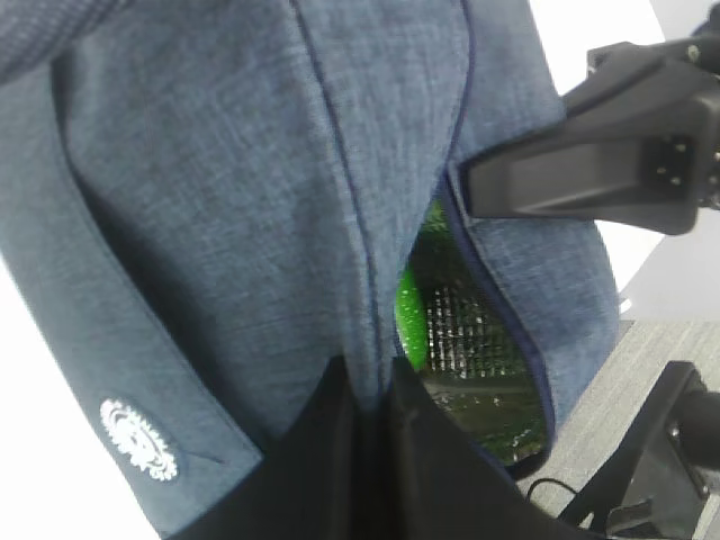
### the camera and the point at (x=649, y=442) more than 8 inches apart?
Yes

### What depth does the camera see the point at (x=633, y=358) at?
About 162.6 centimeters

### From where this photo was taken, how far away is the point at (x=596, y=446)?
About 151.2 centimeters

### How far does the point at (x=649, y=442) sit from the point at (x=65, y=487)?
About 47.0 centimeters

